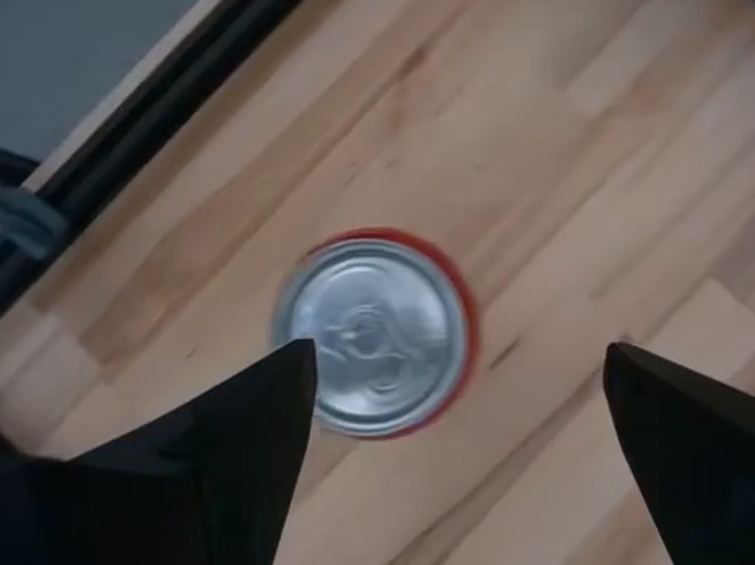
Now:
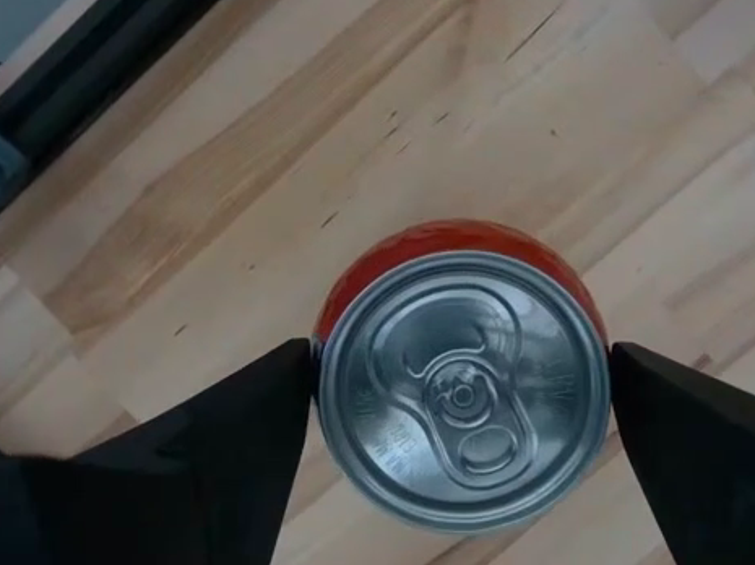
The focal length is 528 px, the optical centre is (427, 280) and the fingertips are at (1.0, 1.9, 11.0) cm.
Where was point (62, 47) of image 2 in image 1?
[96, 139]
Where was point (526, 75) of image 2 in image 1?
[453, 126]
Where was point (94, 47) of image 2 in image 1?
[120, 137]
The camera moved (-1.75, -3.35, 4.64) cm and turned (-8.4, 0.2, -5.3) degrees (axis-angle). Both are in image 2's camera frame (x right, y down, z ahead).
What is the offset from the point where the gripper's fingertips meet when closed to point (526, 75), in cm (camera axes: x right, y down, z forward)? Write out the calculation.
Match in image 1: (453, 126)
Lens distortion: small
Without the rotation = (453, 126) rotated by (8.4, -0.2, 5.3) degrees = (471, 41)
Parallax in x = 471 − 526 = -55 px
Pixels from centre = 471 − 427 = 44 px
Depth = (focal length × move right − pixels from centre × move ahead) / parallax = (528 × (-1.75) − 44 × 4.64) / (-55) = (-924 − 204.16) / (-55) = -1128.16 / (-55) = 20.5 cm
Right of the camera = (x − centre x) × depth / focal length = (526 − 427) × 20.5 / 528 = 3.8 cm
Down from the camera = (y − centre y) × depth / focal length = (75 − 280) × 20.5 / 528 = -8.0 cm
Offset = (right, down, depth) − fingertips = (3.8, -8.0, 20.5) − (1.0, 1.9, 11.0) = (2.8, -9.9, 9.5) cm
Between the fingers? no
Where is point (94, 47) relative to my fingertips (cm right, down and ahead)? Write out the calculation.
Match in image 1: (120, 137)
Lens distortion: small
Without the rotation = (120, 137) rotated by (8.4, -0.2, 5.3) degrees = (119, 19)
Parallax in y = 19 − 47 = -28 px
Pixels from centre = 19 − 280 = -261 px
Depth = (focal length × move down − pixels from centre × move ahead) / parallax = (528 × (-3.35) − (-261) × 4.64) / (-28) = (-1768.8 − (-1211.04)) / (-28) = -557.76 / (-28) = 19.9 cm
Right of the camera ≈ -12.7 cm
Down from the camera ≈ -8.9 cm
Offset = (right, down, depth) − fingertips = (-12.7, -8.9, 19.9) − (1.0, 1.9, 11.0) = (-13.7, -10.8, 8.9) cm
Between the fingers? no
